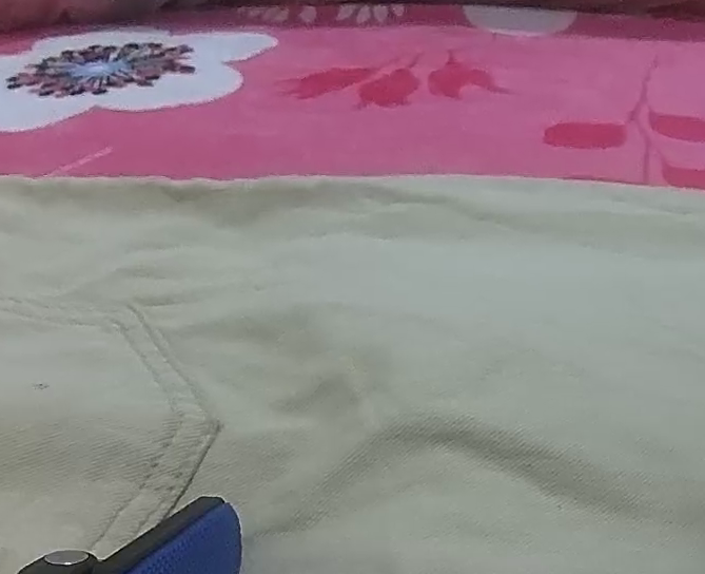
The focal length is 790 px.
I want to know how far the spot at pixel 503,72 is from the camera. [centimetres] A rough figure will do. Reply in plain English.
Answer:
That's 48 cm.
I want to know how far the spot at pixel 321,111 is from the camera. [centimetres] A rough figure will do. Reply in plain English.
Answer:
I'd say 42 cm.
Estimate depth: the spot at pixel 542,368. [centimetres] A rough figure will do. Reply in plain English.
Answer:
About 18 cm.
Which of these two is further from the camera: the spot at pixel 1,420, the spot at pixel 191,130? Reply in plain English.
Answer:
That would be the spot at pixel 191,130.
